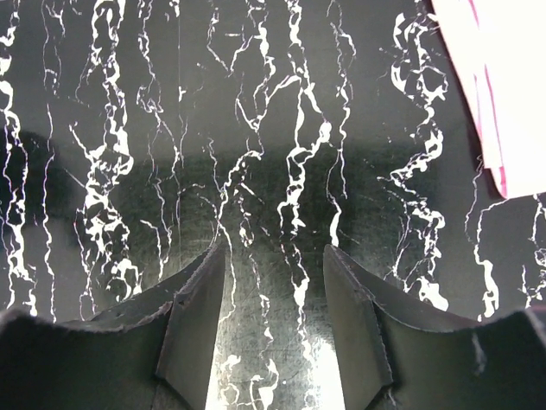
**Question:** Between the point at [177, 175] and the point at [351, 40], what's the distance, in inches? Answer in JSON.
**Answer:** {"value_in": 8.9}

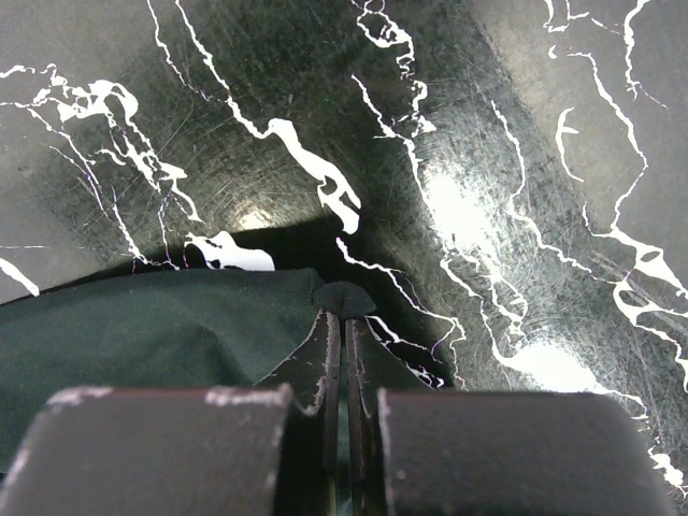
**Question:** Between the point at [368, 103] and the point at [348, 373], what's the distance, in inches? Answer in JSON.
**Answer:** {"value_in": 3.9}

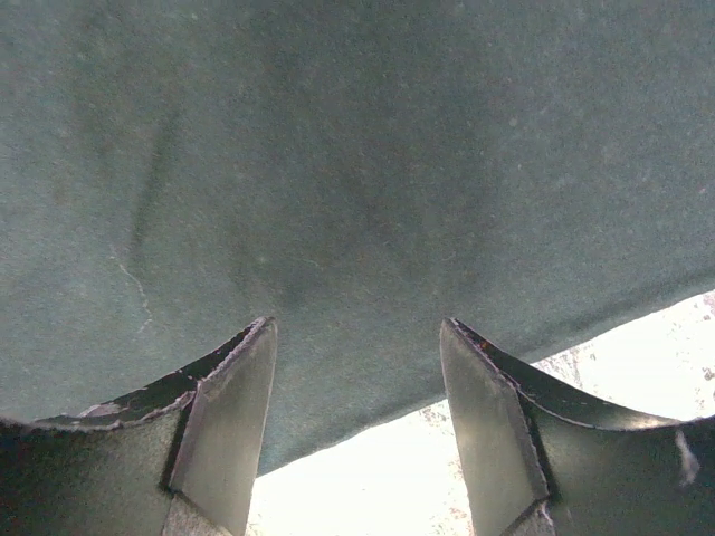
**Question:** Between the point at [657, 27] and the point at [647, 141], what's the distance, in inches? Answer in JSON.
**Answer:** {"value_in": 1.3}

